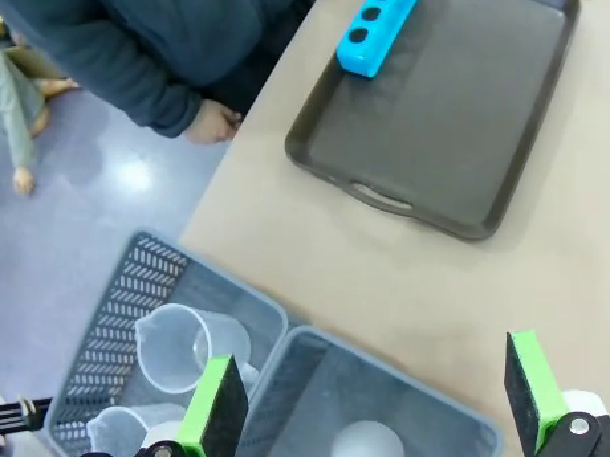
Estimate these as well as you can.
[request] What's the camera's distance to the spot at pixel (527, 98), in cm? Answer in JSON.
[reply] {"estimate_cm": 55.3}
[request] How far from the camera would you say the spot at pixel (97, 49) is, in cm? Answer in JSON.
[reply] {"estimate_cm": 60.7}
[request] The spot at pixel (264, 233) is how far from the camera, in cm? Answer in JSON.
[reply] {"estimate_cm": 62.3}
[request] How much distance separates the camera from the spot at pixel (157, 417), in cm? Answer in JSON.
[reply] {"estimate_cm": 51.1}
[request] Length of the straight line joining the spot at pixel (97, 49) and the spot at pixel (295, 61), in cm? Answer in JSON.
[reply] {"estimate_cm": 28.8}
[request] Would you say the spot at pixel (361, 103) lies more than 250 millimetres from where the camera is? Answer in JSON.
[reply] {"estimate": true}
